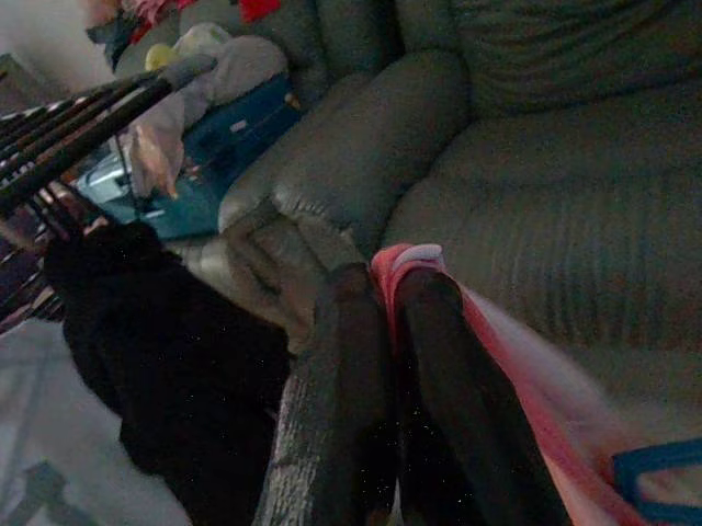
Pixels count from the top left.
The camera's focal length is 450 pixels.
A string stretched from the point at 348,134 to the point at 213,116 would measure 365 millimeters.
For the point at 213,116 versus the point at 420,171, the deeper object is the point at 213,116.
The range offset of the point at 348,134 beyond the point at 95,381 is 461 millimeters.
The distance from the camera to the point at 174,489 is 467 millimeters.
